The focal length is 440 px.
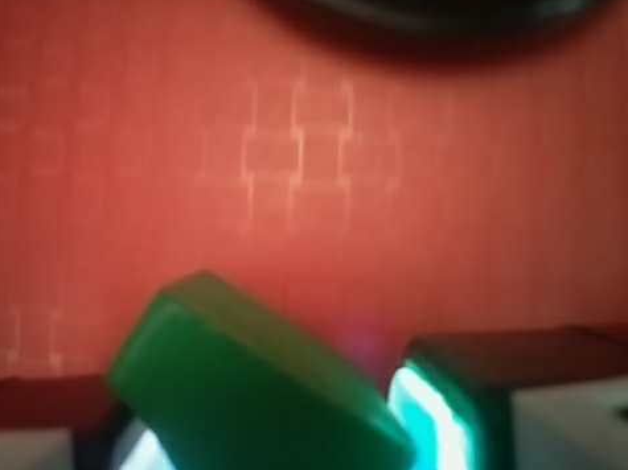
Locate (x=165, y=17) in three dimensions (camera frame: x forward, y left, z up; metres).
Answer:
(0.084, 0.029, 0.043)

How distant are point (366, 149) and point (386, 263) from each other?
0.022m

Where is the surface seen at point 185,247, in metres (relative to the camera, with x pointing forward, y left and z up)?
(0.084, 0.025, -0.002)

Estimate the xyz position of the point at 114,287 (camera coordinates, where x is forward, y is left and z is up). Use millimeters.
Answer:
(83, 39, -10)

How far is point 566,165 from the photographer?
88 millimetres

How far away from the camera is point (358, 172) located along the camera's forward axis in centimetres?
8.6

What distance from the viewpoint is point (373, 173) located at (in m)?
0.086

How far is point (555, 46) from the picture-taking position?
8.8 centimetres

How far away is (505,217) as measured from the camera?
8.7 centimetres

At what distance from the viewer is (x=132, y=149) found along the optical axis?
0.275 ft

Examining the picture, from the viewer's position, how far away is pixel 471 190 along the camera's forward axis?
0.285 feet

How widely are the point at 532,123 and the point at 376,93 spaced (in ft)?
0.104

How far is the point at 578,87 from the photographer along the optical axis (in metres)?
0.088

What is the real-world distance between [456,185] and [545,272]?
0.082 feet

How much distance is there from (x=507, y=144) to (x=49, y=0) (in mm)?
97

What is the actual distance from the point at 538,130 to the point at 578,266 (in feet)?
0.093

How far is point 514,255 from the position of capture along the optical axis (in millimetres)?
87

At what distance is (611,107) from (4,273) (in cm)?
12.8
